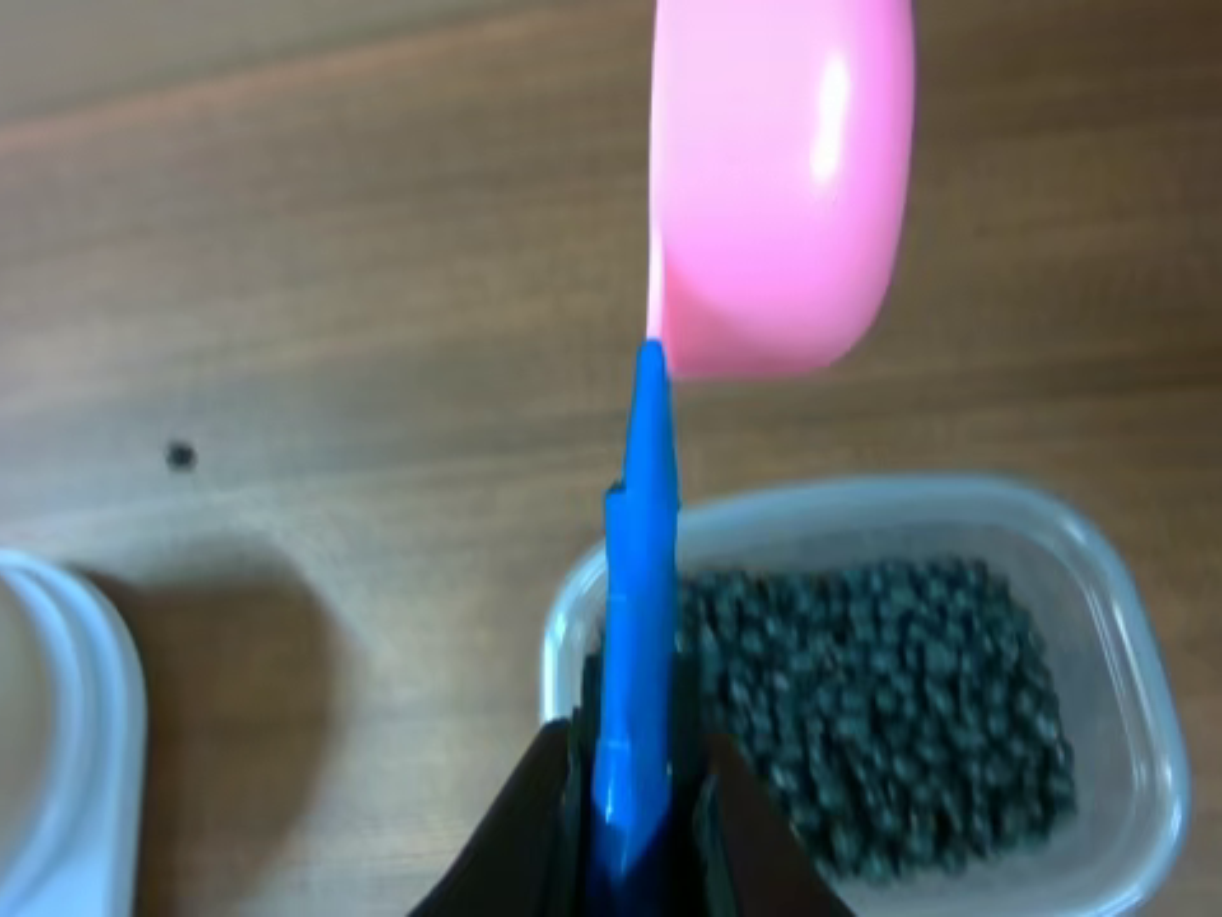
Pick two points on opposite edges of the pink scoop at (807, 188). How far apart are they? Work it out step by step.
Actual size ≈ 3.6 cm
Edges: (652, 186), (904, 190)
Apparent size = sqrt((904 - 652)^2 + (190 - 186)^2) = 252 px
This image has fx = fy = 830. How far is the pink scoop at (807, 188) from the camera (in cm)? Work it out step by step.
Distance from the camera = focal length * actual size / apparent size = 830 * 3.6 / 252 = 11.9 cm
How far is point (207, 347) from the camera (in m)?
0.372
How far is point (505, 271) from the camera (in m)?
0.359
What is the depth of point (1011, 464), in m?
0.299
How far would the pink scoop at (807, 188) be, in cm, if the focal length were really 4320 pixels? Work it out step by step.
Distance from the camera = focal length * actual size / apparent size = 4320 * 3.6 / 252 = 61.7 cm
